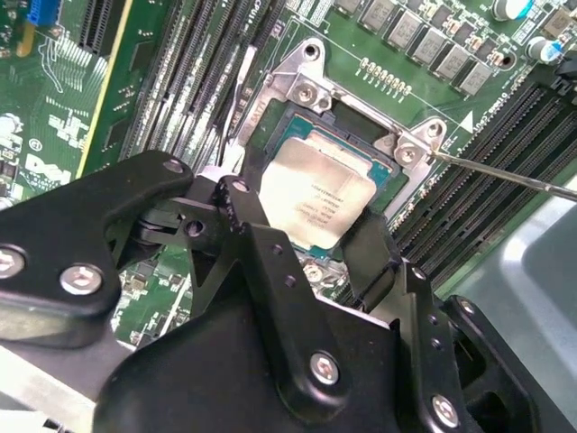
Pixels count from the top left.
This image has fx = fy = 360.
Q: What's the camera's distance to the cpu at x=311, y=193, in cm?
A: The camera is separated from the cpu at x=311, y=193 by 14.8 cm.
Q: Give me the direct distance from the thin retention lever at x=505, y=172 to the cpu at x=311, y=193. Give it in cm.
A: The real-world distance between the thin retention lever at x=505, y=172 and the cpu at x=311, y=193 is approximately 7.0 cm.
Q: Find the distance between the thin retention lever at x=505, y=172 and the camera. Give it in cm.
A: As far as I can tell, the thin retention lever at x=505, y=172 is 10.6 cm from the camera.
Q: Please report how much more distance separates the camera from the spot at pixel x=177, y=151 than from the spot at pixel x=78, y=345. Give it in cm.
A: Relative to the spot at pixel x=78, y=345, the spot at pixel x=177, y=151 is further back by 8.7 cm.
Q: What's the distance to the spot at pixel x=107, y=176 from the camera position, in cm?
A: The spot at pixel x=107, y=176 appears at a camera distance of 9.1 cm.
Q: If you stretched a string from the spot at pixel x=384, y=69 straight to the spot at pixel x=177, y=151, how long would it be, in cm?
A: As the crow flies, the spot at pixel x=384, y=69 to the spot at pixel x=177, y=151 is 8.7 cm.
